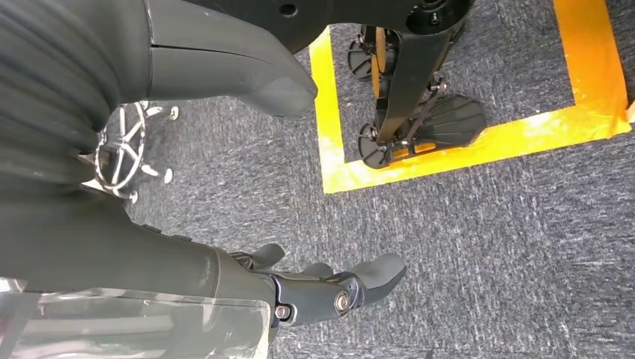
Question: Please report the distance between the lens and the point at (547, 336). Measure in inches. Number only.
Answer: 19.9

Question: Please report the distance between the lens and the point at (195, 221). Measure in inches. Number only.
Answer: 40.6

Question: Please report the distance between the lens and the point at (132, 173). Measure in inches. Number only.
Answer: 45.9

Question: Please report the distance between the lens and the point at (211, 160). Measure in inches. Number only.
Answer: 40.2

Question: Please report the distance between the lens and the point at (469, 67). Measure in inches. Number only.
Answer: 24.4

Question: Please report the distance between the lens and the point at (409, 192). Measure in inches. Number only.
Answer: 25.9

